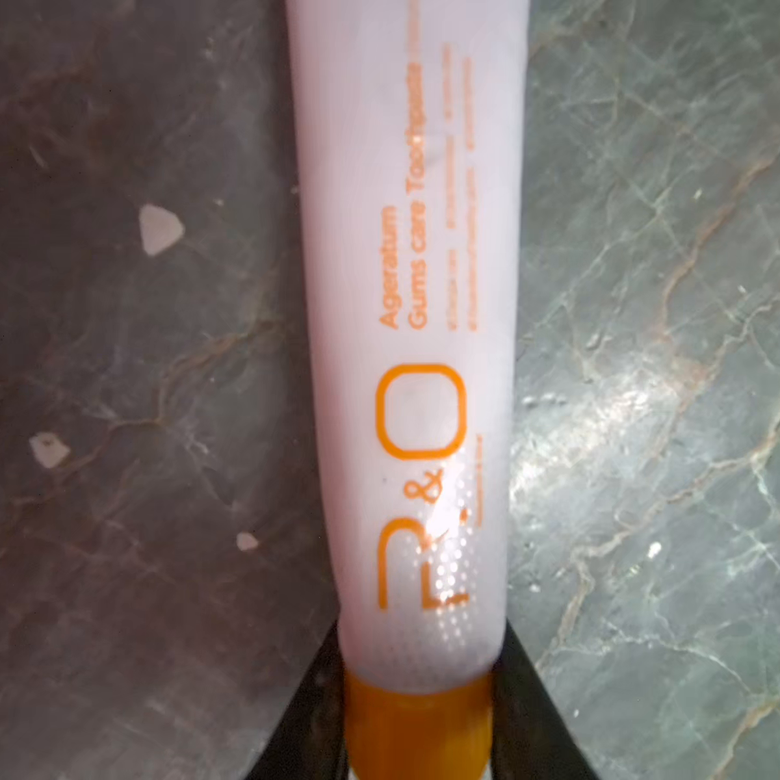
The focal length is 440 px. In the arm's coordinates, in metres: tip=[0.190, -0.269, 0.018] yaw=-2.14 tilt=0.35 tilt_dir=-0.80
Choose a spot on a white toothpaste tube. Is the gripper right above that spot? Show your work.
White toothpaste tube: pixel (409, 71)
Spot straight below the gripper: (418, 611)
Gap right in the image ≈ -0.003 m
Gap up in the image ≈ 0.098 m
Image right, in the arm's axes = (cos(yaw), sin(yaw)) = (cos(-2.14), sin(-2.14)) = (-0.539, -0.842)
Image up, in the arm's axes = (-sin(yaw), cos(yaw)) = (0.842, -0.539)
Move = gap right · image right + gap up · image up = -0.003 · (-0.539, -0.842) + 0.098 · (0.842, -0.539) = (0.084, -0.050) m
Goal = tip + move = (0.190, -0.269) + (0.084, -0.050) = (0.274, -0.319) m
Distance to move = √(0.084² + (-0.050)²) = 0.098 m
Lined up (within 0.02 m)? 0.098 ≥ 0.02, so no
